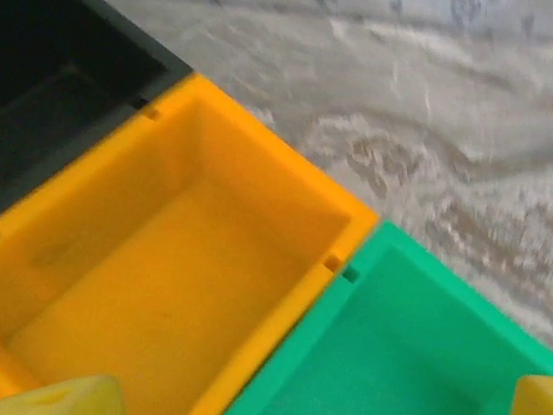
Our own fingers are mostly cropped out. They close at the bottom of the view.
forward distance from fingertips along the tool axis to the containers at 274,325:
0.094 metres
left or right from the gripper to the containers at 274,325:
left
